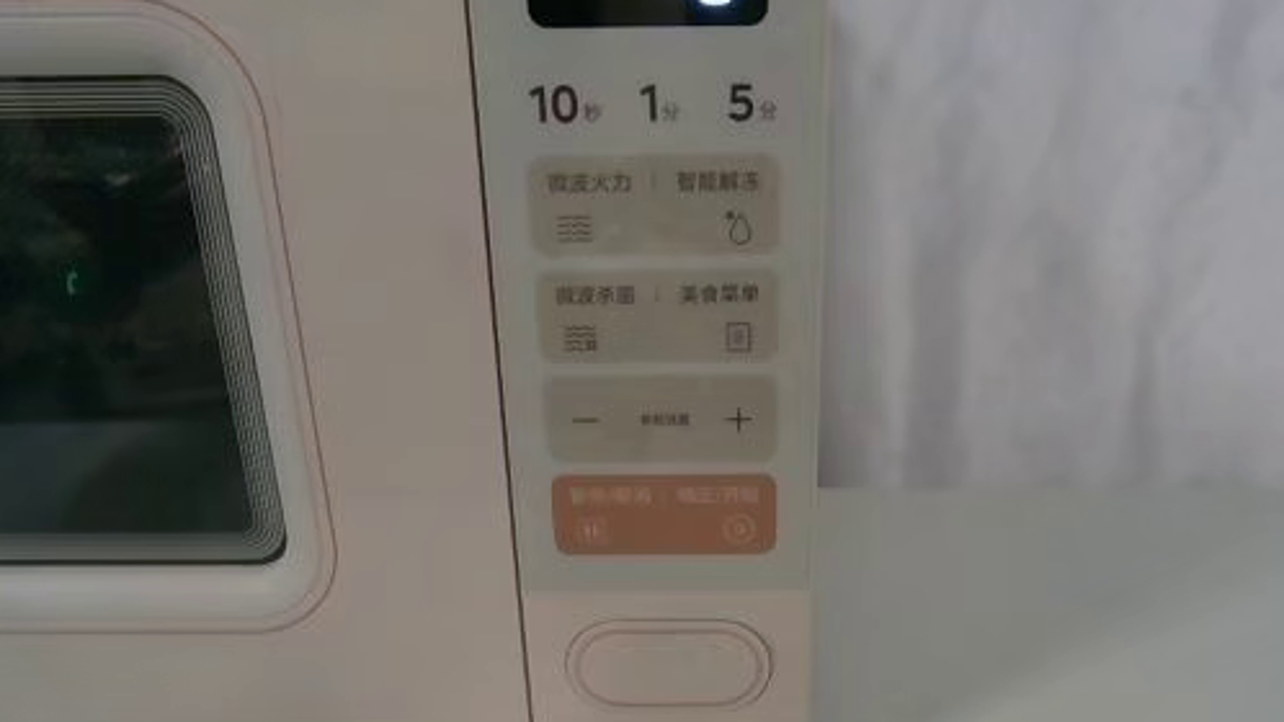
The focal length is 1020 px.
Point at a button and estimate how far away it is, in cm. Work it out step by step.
Pixel: (671, 666)
Opposite edges: (568, 663), (772, 663)
Apparent size = 772 - 568 = 204 px
True size ~ 5.7 cm
Depth = focal length * true size / apparent size = 1020 * 5.7 / 204 = 28.5 cm
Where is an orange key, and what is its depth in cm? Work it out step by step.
Pixel: (666, 514)
Opposite edges: (553, 515), (777, 515)
Apparent size = 777 - 553 = 224 px
True size ~ 5.9 cm
Depth = focal length * true size / apparent size = 1020 * 5.9 / 224 = 26.9 cm
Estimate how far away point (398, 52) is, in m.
0.23
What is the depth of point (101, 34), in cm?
22.4
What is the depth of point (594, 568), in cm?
27.4
